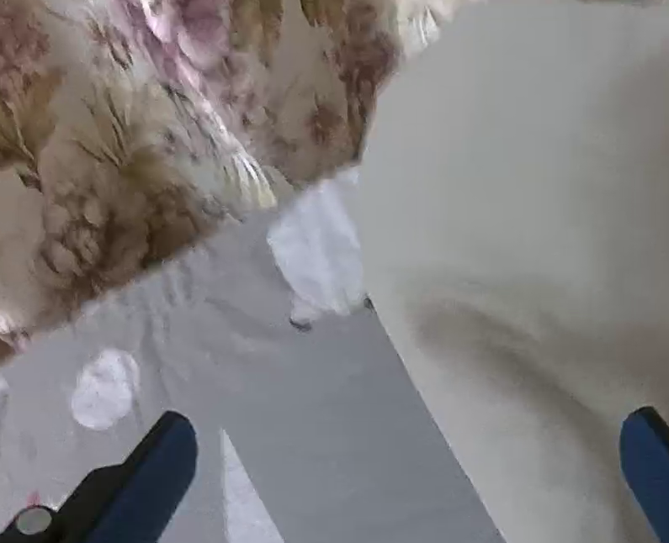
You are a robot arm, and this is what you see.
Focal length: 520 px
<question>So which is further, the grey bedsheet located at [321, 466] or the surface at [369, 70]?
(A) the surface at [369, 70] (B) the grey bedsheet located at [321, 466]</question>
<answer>(A)</answer>
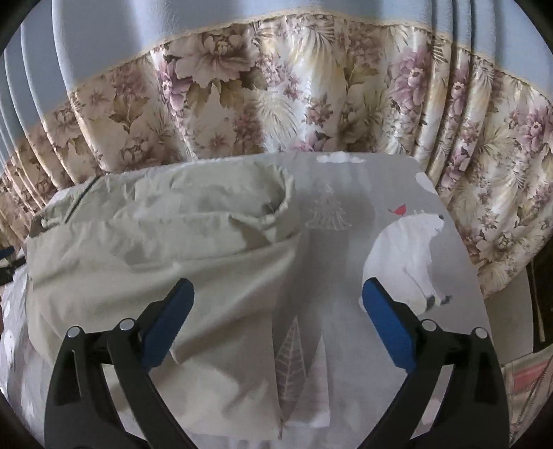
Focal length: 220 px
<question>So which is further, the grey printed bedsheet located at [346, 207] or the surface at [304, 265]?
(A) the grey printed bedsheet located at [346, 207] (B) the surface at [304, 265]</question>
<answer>(A)</answer>
